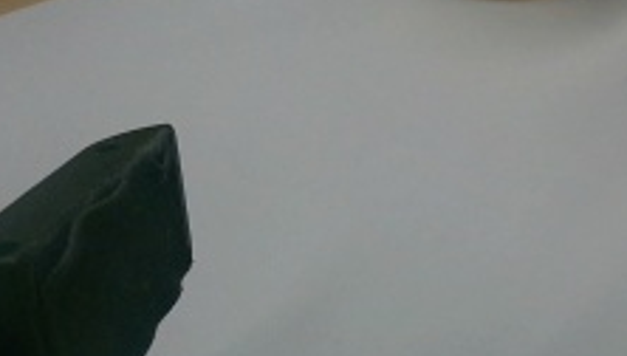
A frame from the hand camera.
The distance between the lens and the spot at pixel (x=105, y=89) is 31.1 centimetres.
Looking through the camera, the spot at pixel (x=142, y=7) is about 38.6 centimetres away.
Looking through the camera, the spot at pixel (x=35, y=26) is about 37.9 centimetres away.
Between the spot at pixel (x=69, y=60) and the spot at pixel (x=447, y=66), the one more in the foreground is the spot at pixel (x=447, y=66).
The spot at pixel (x=272, y=128) and the spot at pixel (x=317, y=9) differ in depth, and the closer of them is the spot at pixel (x=272, y=128).
Measured point to point, the spot at pixel (x=272, y=128) and the spot at pixel (x=447, y=66) are 9.0 centimetres apart.
The 3D distance between the spot at pixel (x=317, y=9) and the spot at pixel (x=69, y=60) comes to 13.4 centimetres.
